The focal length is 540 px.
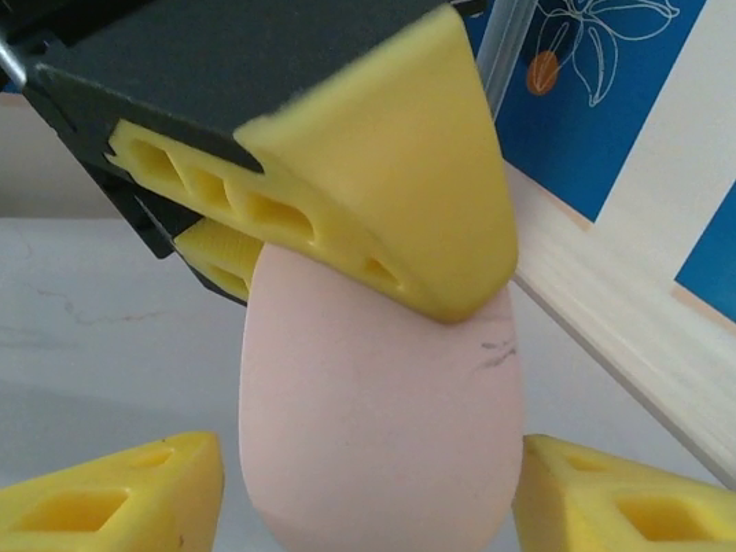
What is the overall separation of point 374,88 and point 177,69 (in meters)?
0.028

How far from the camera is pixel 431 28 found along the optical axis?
0.064 metres

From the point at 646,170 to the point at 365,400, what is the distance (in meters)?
0.638

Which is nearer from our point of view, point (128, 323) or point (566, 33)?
point (128, 323)

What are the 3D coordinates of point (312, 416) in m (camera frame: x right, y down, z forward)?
(-0.008, 0.019, 0.073)

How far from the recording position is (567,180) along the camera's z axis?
711 millimetres

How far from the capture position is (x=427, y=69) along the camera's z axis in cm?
6.4

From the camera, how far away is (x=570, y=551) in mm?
73

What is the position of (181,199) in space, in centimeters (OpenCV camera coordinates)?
(-3.0, -1.2, 8.6)

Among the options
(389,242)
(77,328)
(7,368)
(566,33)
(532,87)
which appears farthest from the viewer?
(532,87)

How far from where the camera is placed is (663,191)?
593mm

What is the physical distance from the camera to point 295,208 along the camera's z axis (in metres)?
0.068

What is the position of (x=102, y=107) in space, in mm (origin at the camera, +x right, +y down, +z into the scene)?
(-39, -25, 78)

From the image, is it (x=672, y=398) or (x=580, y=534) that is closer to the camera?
(x=580, y=534)

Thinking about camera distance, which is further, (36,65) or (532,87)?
(532,87)

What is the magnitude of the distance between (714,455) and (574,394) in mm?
143

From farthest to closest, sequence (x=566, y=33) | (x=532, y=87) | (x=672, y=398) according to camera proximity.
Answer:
(x=532, y=87)
(x=566, y=33)
(x=672, y=398)

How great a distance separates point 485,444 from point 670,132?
625 millimetres

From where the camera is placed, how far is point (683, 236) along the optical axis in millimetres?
575

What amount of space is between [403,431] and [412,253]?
24 millimetres

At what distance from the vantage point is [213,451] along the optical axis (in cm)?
9.2

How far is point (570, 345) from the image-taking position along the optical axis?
0.665 meters

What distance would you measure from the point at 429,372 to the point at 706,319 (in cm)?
59.0
